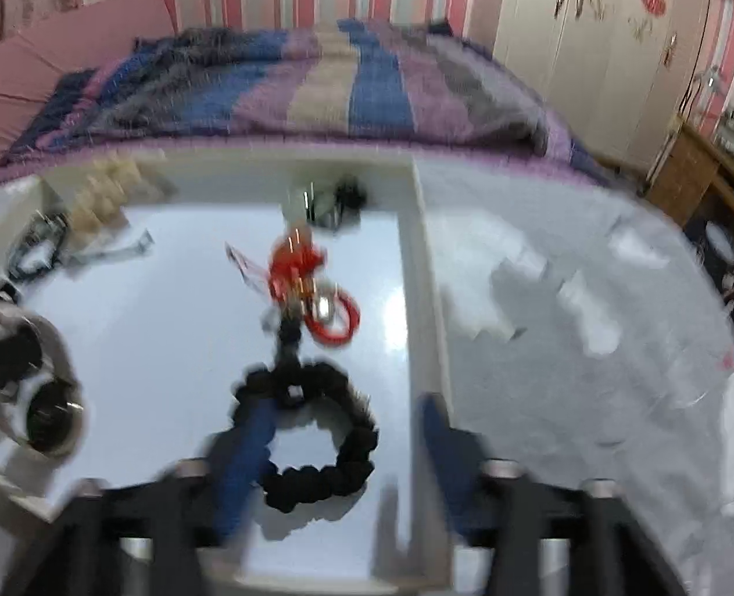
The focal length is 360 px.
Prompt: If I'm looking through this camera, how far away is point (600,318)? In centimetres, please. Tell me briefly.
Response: Estimated at 19.8cm.

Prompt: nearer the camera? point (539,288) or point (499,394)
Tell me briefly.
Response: Point (499,394) is nearer.

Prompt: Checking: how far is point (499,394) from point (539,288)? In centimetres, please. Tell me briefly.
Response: It's about 8.0cm.

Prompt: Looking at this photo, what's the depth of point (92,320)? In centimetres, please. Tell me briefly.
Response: Roughly 16.5cm.

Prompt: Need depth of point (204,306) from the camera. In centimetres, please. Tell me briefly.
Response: It's about 18.0cm away.

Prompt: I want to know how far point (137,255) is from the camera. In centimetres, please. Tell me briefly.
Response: About 19.8cm.

